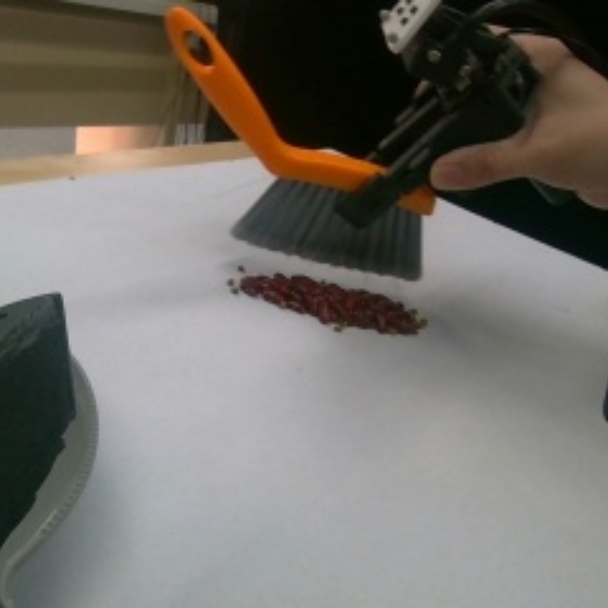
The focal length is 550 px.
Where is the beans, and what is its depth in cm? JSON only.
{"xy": [330, 302], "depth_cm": 38.5}
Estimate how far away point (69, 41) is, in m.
1.562
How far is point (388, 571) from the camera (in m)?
0.215
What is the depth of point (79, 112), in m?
1.697
